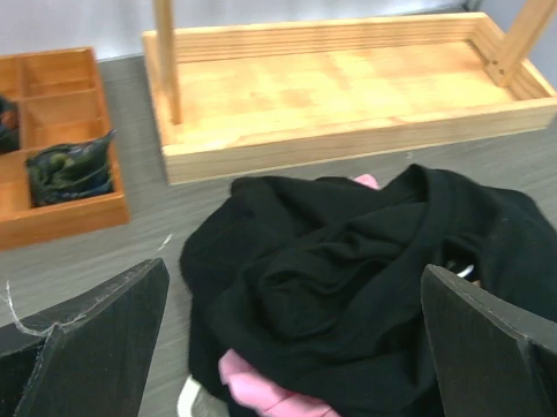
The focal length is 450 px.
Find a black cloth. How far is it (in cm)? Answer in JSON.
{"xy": [301, 271], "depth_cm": 27.2}
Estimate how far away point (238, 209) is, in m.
0.368
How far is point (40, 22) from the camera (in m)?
0.593
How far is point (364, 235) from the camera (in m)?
0.286
